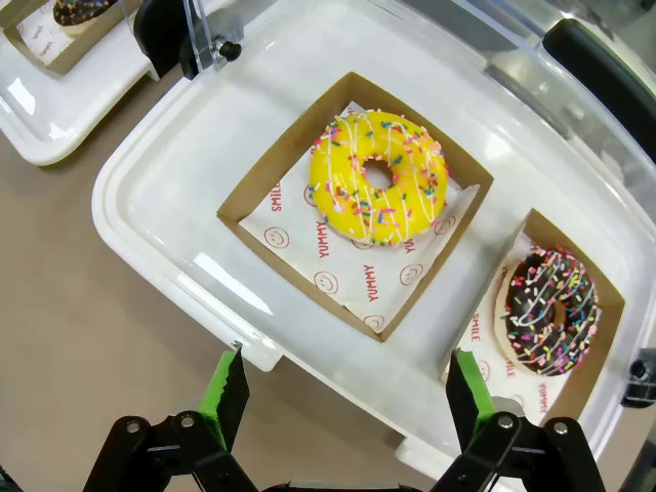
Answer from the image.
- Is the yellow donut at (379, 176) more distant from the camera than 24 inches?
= No.
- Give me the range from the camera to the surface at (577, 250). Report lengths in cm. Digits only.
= 23.7
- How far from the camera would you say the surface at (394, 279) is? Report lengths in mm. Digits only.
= 247
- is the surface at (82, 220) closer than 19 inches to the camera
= Yes.
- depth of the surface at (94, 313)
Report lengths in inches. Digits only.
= 9.1
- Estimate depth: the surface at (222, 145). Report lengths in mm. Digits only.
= 248
